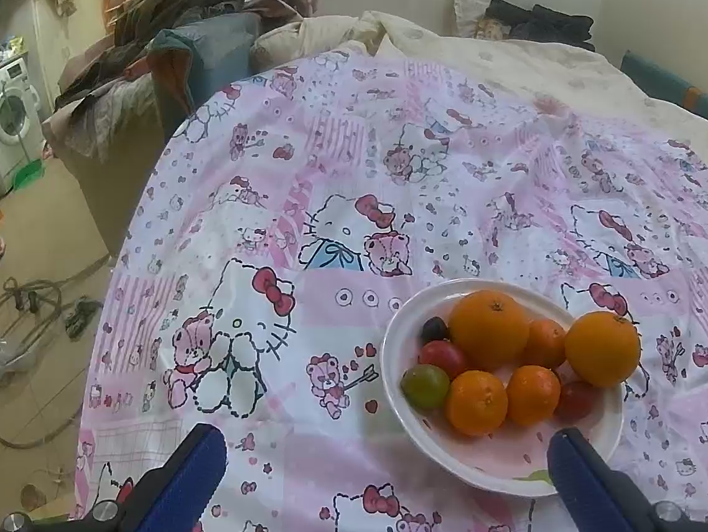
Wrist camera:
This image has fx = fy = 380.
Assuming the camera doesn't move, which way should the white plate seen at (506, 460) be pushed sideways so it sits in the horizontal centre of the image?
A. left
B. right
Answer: A
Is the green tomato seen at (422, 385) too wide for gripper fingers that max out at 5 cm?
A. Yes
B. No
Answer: B
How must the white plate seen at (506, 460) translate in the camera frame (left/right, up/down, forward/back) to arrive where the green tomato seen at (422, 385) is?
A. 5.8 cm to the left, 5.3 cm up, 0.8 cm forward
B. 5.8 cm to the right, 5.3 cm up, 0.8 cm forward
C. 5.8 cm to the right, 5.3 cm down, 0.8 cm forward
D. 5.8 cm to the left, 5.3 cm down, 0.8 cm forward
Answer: A
